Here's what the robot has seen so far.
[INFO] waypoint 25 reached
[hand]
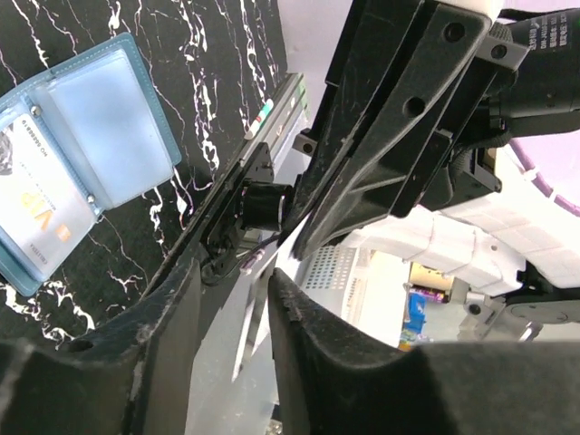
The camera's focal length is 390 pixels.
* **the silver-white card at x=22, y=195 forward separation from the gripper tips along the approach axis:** 0.075 m
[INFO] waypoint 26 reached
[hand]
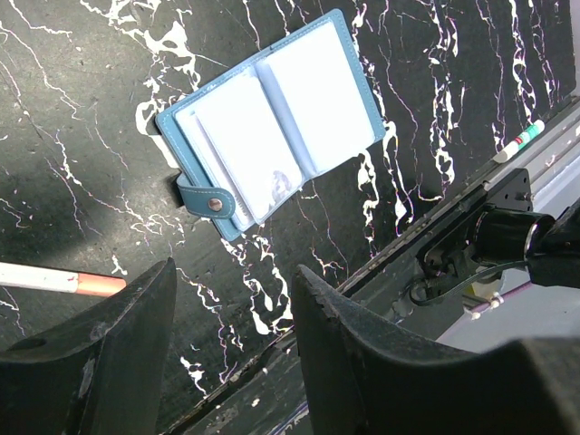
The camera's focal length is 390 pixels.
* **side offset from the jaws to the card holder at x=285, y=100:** right by 0.037 m
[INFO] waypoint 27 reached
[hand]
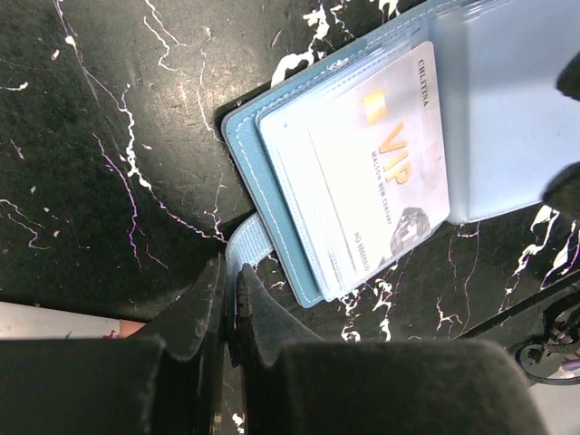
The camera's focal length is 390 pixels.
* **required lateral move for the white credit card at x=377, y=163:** right
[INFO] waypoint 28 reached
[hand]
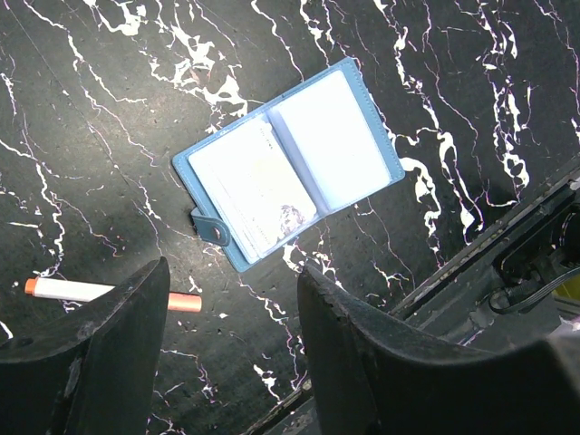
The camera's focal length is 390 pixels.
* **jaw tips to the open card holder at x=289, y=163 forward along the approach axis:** 0.149 m
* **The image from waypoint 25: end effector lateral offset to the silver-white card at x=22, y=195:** left by 0.123 m
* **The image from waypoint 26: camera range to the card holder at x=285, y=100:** 0.275 m
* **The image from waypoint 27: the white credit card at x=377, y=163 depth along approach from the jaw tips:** 0.030 m
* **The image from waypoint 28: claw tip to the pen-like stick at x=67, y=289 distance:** 0.169 m
